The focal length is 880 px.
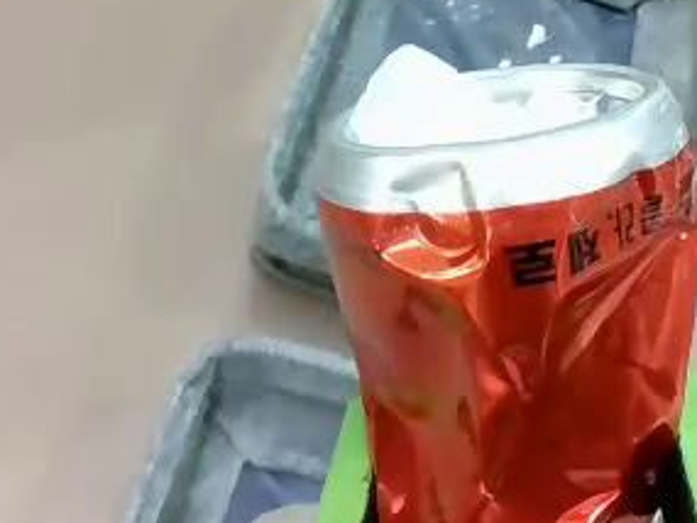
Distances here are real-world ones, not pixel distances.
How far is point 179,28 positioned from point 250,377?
0.248m

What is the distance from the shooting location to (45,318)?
45.4 centimetres

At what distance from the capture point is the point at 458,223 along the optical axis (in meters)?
0.099

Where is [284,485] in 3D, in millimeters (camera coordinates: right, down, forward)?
(-32, 109, 422)

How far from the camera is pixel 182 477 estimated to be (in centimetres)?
37.5

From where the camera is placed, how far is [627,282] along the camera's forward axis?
10.5 cm

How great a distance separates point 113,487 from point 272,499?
0.265 feet

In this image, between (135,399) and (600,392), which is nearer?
(600,392)

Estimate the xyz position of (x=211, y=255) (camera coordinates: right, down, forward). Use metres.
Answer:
(-0.074, -0.003, 0.473)

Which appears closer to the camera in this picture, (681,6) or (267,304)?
(267,304)

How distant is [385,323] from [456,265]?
13mm

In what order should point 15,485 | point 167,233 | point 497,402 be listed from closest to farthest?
point 497,402
point 15,485
point 167,233

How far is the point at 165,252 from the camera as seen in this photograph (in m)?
0.473

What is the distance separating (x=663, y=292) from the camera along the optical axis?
108 millimetres

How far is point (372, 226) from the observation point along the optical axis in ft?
0.342

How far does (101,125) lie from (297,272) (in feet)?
0.499

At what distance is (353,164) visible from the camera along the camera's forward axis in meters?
0.107
